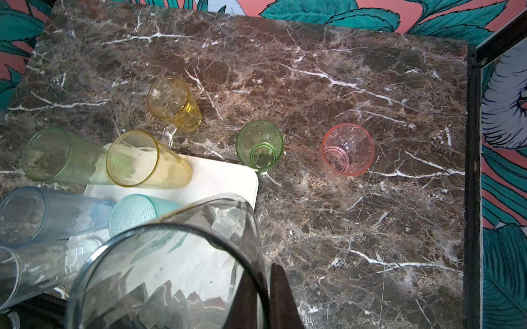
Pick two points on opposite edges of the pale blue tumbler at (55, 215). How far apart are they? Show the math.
True span ≈ 7.5 cm
Edge pixels: (53, 190), (58, 239)
Span in pixels = √((58 − 53)² + (239 − 190)²) = 49 px
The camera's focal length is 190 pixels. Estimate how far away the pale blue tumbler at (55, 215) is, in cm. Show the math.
Distance from the camera = focal length × true span ÷ span in pixels = 190 × 7.5 ÷ 49 = 29.1 cm
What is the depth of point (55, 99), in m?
0.48
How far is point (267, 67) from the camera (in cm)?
45.0
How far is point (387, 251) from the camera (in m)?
0.35
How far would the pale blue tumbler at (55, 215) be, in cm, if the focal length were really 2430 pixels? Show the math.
Distance from the camera = focal length × true span ÷ span in pixels = 2430 × 7.5 ÷ 49 = 371.9 cm
